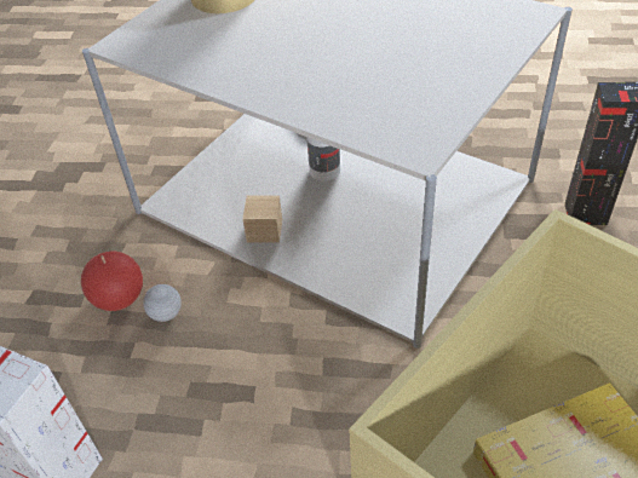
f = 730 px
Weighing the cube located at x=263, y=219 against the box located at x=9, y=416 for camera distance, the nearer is the box.
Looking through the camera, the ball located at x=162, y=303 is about 80.5 cm away.
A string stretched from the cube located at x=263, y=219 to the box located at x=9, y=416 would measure 39.3 cm.
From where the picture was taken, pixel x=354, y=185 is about 96.9 cm away.
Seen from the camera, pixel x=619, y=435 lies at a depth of 67.7 cm.
